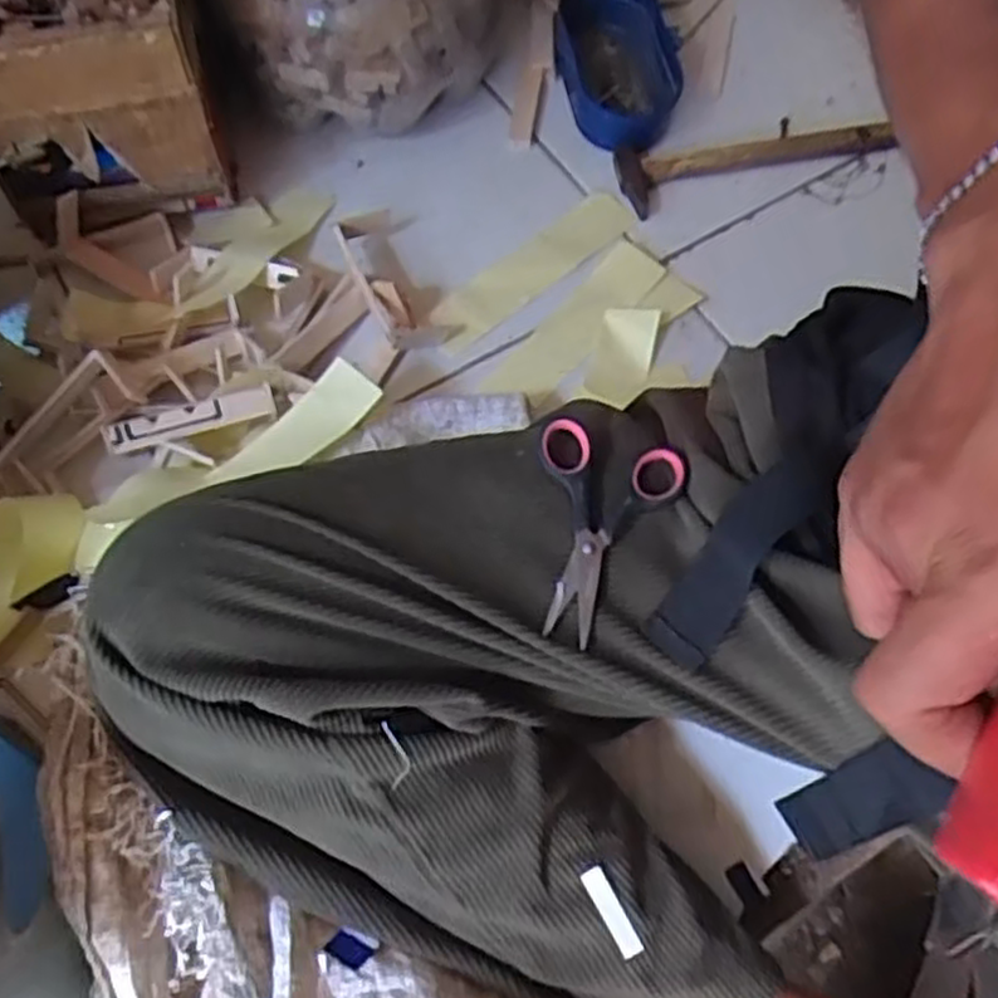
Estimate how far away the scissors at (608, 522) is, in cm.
45.1
